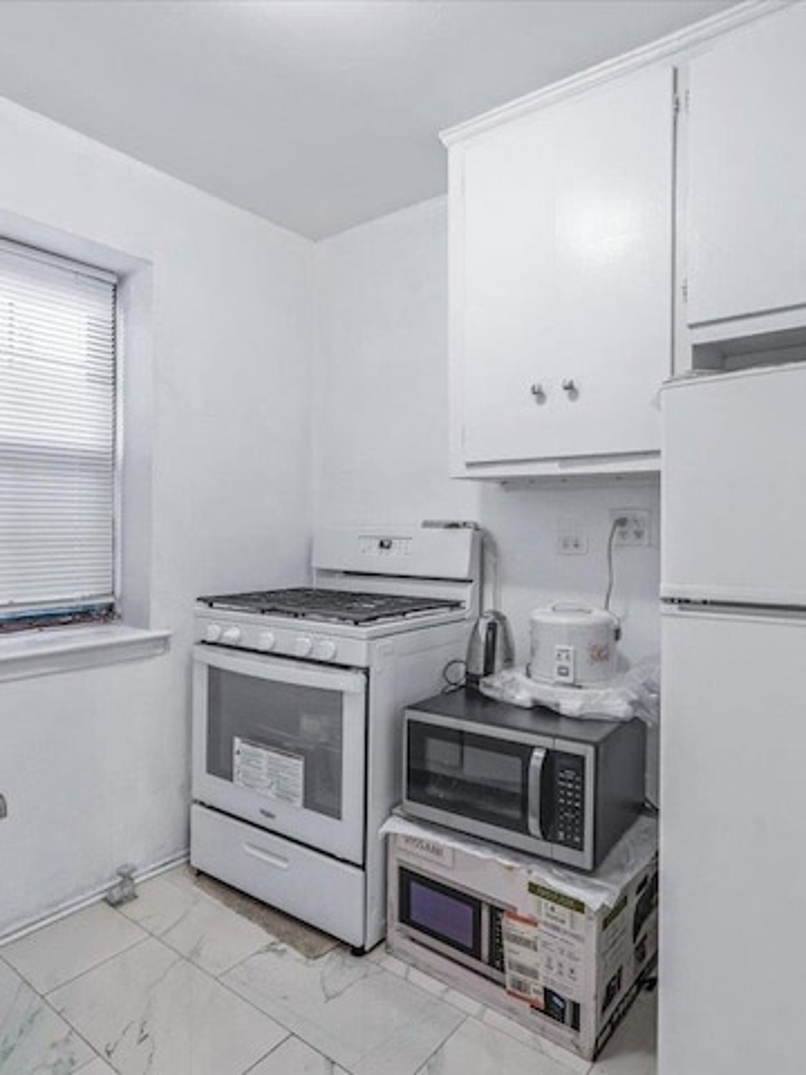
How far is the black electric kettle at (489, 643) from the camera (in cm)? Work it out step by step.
Endpoints: (488, 609), (487, 677)
Actual size ≈ 22.2 cm
Size in pixels = √((488 − 487)² + (677 − 609)²) = 68 px
Focal length ≈ 660 px
Distance from the camera = focal length × actual size / size in pixels = 660 × 22.2 / 68 = 215.5 cm
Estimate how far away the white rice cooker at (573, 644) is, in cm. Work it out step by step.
Endpoints: (529, 644), (618, 644)
Actual size ≈ 25.7 cm
Size in pixels = 618 − 529 = 89 px
Distance from the camera = focal length × actual size / size in pixels = 660 × 25.7 / 89 = 190.6 cm
